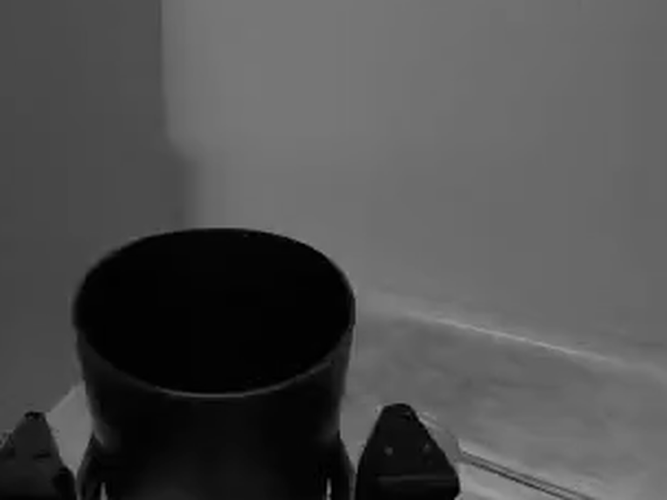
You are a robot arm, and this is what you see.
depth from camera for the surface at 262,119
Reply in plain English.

I'd estimate 42.4 cm.

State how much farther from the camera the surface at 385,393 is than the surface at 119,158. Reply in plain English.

Just about 7.7 cm.

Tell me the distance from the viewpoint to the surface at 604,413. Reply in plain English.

That's 36.8 cm.

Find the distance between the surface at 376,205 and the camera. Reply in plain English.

Close to 41.1 cm.

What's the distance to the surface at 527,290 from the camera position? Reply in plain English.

It's roughly 39.1 cm from the lens.

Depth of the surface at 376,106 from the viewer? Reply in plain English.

39.2 cm from the camera.

